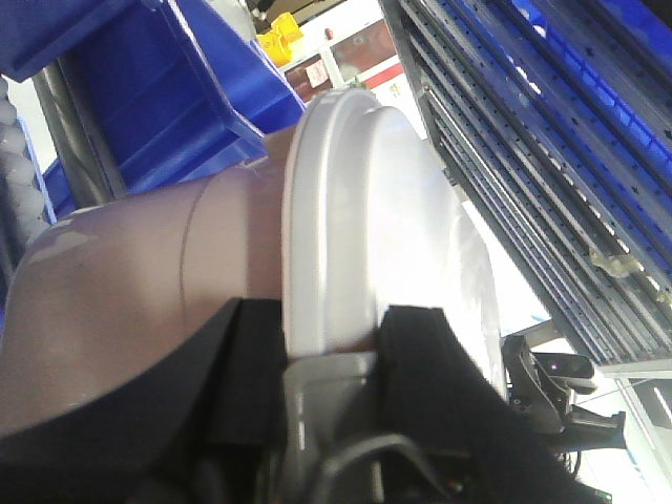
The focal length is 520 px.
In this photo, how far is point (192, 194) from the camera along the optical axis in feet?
0.534

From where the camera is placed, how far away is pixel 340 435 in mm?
92

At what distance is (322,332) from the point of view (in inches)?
3.99

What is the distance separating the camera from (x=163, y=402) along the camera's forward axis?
0.073m

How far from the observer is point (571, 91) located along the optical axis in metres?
0.577

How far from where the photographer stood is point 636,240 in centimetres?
65.8

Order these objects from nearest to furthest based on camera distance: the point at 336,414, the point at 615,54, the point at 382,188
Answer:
the point at 336,414
the point at 382,188
the point at 615,54

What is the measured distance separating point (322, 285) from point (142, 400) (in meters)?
0.043

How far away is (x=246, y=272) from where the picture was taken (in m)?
0.136

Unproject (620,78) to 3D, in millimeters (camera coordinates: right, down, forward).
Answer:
(249, -128, 441)

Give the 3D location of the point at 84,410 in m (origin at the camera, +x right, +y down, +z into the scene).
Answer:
(-0.033, 0.025, 0.071)

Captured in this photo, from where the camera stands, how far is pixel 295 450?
0.091m

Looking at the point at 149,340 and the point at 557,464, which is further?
the point at 149,340

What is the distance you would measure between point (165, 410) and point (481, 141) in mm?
1020

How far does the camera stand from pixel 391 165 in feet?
0.452

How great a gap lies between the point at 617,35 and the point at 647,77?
0.166ft

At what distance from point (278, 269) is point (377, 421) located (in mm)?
56

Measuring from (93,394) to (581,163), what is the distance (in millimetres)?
697

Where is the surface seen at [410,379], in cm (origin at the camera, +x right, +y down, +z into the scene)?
(1.4, 2.5, 8.7)

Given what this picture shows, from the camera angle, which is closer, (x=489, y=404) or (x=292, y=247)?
(x=489, y=404)

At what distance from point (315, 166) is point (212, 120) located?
0.412m

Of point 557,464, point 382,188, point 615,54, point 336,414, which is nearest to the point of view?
point 557,464

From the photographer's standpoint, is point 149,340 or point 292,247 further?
point 149,340
